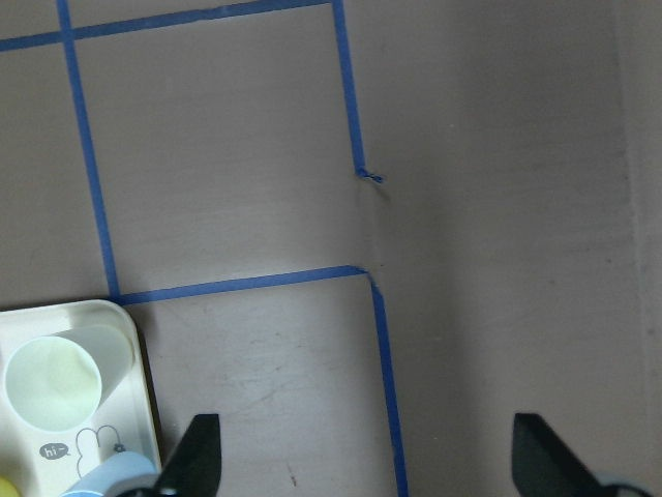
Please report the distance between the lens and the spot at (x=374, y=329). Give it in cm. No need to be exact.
44 cm from the camera.
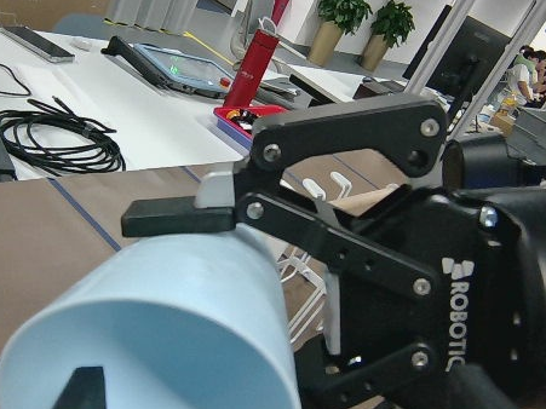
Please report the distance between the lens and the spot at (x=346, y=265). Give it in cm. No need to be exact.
19 cm from the camera.
